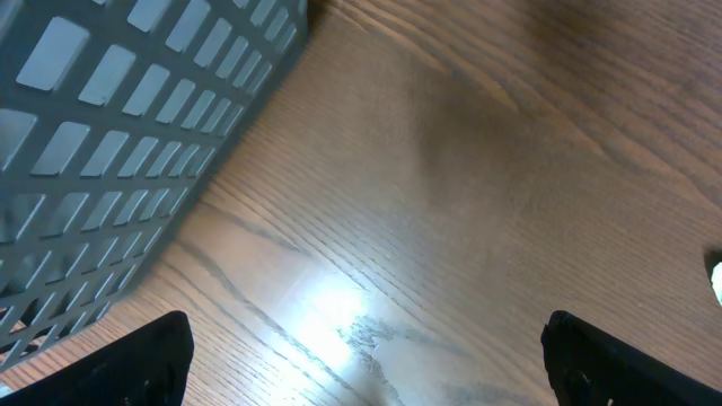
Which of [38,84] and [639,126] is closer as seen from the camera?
[38,84]

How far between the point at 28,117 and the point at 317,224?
0.20m

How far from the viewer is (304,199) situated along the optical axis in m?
0.30

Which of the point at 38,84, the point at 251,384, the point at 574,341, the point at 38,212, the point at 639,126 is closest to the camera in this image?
the point at 574,341

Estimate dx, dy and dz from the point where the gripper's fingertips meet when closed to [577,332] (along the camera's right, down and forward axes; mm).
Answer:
(48, -6, -15)

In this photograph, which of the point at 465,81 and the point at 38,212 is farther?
the point at 465,81

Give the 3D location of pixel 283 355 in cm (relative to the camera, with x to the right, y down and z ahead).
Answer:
(-6.7, 12.7, 30.6)

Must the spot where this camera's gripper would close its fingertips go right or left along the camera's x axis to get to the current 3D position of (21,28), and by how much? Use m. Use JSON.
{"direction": "left", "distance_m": 0.103}

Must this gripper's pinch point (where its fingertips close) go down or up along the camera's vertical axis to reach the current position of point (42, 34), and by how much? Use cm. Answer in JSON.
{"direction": "up", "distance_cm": 8.8}

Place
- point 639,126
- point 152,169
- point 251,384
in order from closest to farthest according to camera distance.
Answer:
1. point 152,169
2. point 639,126
3. point 251,384

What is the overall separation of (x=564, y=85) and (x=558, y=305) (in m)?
0.17

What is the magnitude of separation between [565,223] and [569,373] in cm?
22.1

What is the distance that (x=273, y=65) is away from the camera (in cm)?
26.6

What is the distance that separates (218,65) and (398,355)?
0.799 feet

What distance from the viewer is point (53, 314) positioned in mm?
217

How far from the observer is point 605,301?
0.27 metres

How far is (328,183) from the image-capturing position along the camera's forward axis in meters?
0.30

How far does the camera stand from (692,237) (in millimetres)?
260

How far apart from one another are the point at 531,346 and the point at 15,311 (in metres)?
0.32

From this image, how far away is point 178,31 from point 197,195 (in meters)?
0.17

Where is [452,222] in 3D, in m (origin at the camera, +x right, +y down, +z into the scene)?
(0.069, 0.015, 0.286)

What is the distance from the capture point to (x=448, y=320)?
0.29 metres

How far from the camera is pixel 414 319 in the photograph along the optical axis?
0.951 ft

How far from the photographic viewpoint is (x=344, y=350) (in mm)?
298

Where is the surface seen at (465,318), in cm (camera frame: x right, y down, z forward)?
(7.9, 8.9, 28.4)

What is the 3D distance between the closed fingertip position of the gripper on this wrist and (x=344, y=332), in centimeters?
21.6
